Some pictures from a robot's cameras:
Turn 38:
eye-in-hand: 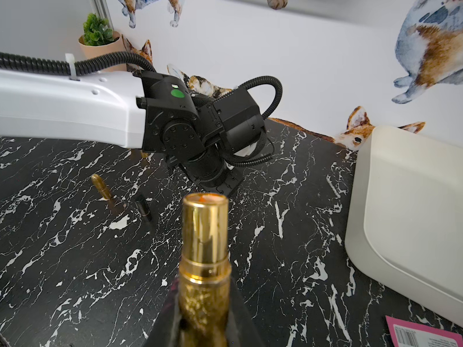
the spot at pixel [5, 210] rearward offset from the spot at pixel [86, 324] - 7.7 cm
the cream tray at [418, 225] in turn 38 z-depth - 46.6 cm
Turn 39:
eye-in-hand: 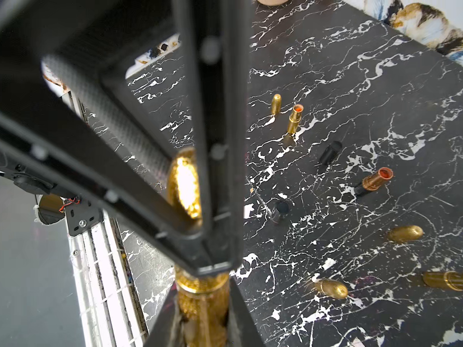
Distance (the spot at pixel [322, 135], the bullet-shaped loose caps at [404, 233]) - 18.2 cm
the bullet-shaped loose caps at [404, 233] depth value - 29.4 cm
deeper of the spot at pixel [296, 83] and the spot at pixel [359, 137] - the spot at pixel [296, 83]
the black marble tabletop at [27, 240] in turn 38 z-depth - 32.9 cm
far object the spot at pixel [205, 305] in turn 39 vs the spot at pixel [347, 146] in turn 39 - the spot at pixel [347, 146] in turn 39
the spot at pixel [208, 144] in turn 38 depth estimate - 23.4 cm
